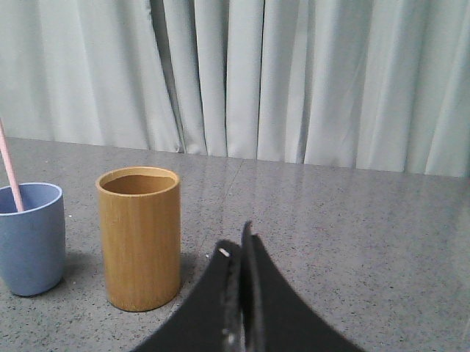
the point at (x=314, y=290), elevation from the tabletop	0.0 cm
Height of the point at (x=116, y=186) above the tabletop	11.3 cm
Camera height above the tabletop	27.0 cm
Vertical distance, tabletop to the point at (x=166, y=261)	5.2 cm
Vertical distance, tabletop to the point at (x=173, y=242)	6.8 cm
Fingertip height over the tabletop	20.0 cm
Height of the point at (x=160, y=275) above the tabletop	3.8 cm
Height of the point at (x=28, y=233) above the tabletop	8.0 cm
